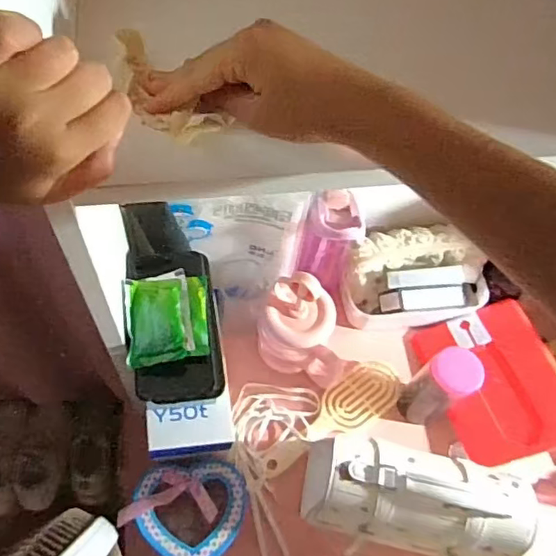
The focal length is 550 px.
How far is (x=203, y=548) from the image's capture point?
0.601 m

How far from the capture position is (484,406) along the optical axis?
773 millimetres

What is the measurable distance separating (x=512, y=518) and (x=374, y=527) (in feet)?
0.417

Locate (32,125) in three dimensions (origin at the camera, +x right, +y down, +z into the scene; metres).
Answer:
(-0.110, -0.068, 0.228)

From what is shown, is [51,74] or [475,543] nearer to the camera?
[51,74]

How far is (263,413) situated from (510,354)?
33.2 centimetres

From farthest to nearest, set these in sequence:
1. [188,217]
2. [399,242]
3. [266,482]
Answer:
[399,242] > [266,482] > [188,217]

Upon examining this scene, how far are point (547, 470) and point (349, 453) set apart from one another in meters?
0.352

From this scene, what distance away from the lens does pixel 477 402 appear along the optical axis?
77.6 cm

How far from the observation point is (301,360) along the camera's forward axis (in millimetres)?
755

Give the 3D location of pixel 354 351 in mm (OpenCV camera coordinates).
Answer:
(108, 109, 862)

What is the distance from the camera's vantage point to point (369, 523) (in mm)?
585

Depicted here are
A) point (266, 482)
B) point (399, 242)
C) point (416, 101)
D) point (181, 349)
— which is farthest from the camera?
point (399, 242)

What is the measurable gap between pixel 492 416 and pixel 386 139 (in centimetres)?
57.0

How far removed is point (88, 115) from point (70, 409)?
1.169 meters

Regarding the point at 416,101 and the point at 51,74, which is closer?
the point at 51,74

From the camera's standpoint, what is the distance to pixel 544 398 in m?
0.737

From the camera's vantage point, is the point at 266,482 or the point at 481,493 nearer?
the point at 481,493

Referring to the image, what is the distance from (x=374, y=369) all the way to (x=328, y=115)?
0.539m

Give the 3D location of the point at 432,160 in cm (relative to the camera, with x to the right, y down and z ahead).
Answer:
(7.8, -6.2, 29.9)

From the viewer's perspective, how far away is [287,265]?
0.723 metres

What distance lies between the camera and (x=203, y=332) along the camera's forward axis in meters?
0.541

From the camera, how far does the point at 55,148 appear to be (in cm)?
24.1
